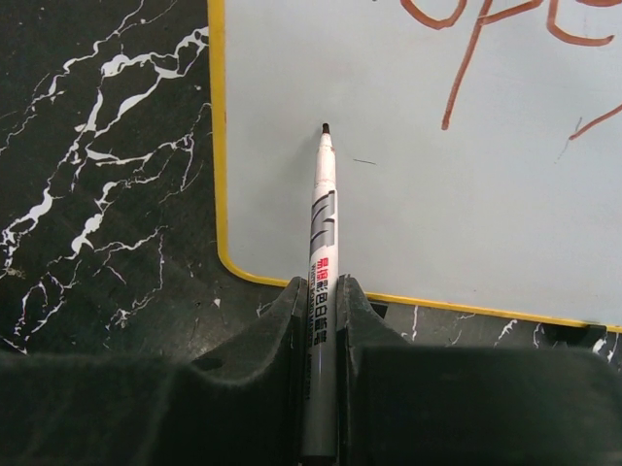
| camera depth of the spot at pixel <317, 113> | 0.185 m |
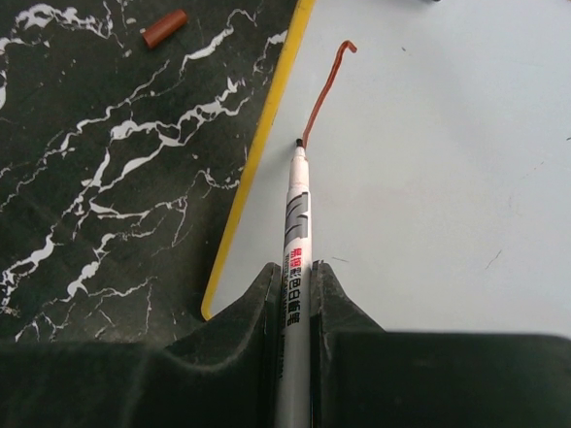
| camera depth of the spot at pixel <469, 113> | 0.185 m |
